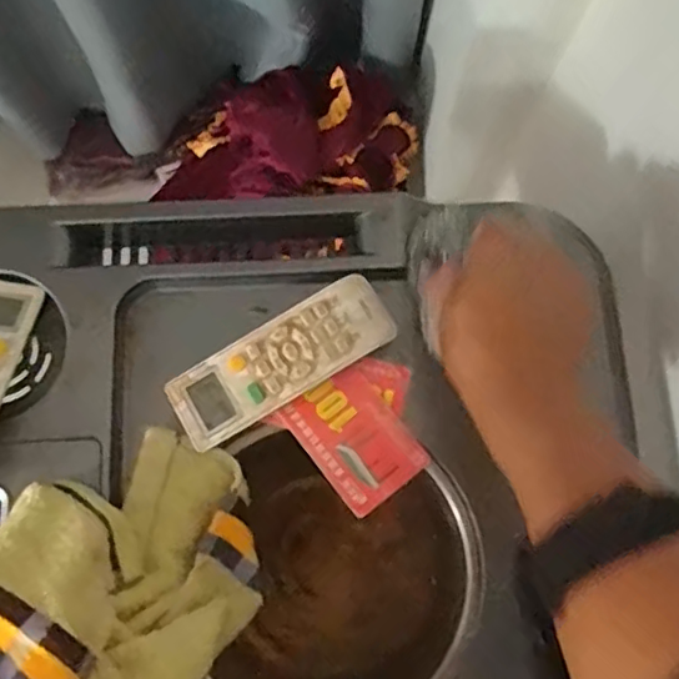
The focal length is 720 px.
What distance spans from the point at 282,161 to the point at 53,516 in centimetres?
48.3

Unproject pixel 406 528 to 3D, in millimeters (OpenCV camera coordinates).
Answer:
(46, 129, 489)

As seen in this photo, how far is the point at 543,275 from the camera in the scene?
36.6cm

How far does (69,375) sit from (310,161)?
1.423ft

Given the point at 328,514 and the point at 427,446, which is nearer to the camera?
the point at 427,446

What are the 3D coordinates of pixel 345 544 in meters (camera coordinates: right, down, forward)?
(0.004, 0.140, 0.487)

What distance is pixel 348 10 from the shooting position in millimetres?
835

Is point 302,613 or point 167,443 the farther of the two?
point 302,613

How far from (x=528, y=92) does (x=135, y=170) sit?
22.59 inches

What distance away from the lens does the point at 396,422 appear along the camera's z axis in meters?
0.42

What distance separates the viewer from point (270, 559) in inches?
19.18

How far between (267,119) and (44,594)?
1.777ft

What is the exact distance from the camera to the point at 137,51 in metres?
0.88

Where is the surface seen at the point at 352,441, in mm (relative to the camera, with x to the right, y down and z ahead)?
(8, 60, 420)

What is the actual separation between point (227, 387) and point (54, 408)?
0.10m

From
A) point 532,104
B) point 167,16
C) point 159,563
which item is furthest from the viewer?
point 167,16

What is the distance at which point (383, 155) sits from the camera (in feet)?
2.77

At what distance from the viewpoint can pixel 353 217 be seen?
44.8 centimetres

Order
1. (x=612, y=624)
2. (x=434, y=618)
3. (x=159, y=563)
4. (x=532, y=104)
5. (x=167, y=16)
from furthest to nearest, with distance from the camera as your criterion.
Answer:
(x=167, y=16) → (x=532, y=104) → (x=434, y=618) → (x=159, y=563) → (x=612, y=624)

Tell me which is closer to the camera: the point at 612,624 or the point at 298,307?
the point at 612,624

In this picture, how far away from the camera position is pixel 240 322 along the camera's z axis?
0.44 meters

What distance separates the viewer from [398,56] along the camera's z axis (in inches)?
33.21

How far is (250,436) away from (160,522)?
0.228ft
